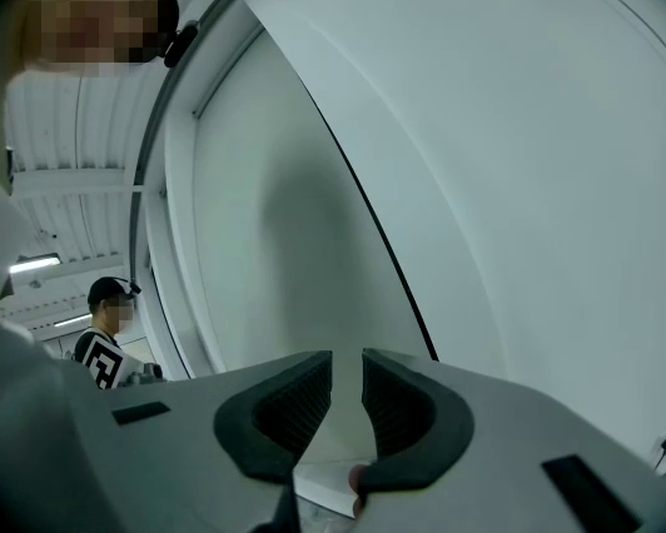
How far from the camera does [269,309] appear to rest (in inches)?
22.83

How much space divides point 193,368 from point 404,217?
1726mm

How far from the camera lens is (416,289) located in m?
0.249

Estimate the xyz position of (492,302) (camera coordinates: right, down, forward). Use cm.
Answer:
(20.2, 4.8, 19.5)

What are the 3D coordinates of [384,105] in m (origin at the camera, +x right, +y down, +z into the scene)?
(0.074, -0.236, 0.219)

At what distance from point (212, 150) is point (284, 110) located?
1.622ft

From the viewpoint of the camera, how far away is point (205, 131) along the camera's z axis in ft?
2.564

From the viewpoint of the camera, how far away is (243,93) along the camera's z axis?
0.614 meters

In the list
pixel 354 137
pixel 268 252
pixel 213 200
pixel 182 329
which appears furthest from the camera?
pixel 182 329

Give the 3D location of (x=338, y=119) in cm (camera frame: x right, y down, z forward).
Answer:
(0.7, -24.1, 26.1)

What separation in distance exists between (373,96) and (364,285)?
1.190ft

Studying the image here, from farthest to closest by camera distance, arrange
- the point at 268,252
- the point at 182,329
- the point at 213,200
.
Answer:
1. the point at 182,329
2. the point at 213,200
3. the point at 268,252

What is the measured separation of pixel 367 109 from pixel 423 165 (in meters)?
0.129

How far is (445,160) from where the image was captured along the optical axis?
0.646 ft

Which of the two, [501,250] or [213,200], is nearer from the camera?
[501,250]

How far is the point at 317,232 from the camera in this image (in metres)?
0.463

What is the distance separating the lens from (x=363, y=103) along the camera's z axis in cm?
23.4

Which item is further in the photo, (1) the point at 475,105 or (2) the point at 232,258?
(2) the point at 232,258

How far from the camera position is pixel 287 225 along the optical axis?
20.02 inches

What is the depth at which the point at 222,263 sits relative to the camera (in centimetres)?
69.3

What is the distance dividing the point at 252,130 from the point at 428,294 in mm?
752

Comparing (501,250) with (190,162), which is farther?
(190,162)

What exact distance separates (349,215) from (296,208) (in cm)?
15.9
